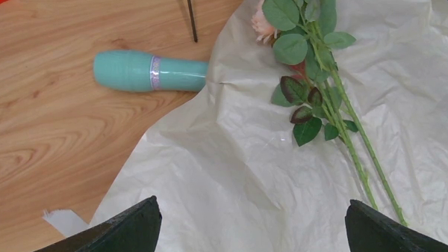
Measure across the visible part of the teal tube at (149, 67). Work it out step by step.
True size ≈ 3.8 cm
Edges: (146, 91), (152, 55)
Size in pixels = √((152 − 146)² + (91 − 55)²) = 36 px
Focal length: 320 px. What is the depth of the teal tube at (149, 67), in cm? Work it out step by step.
Depth = focal length × true size / size in pixels = 320 × 3.8 / 36 = 33.8 cm
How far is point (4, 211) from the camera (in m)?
0.349
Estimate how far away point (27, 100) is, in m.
0.369
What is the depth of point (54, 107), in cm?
36.9
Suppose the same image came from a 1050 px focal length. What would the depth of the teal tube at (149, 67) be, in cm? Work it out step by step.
Depth = focal length × true size / size in pixels = 1050 × 3.8 / 36 = 110.8 cm
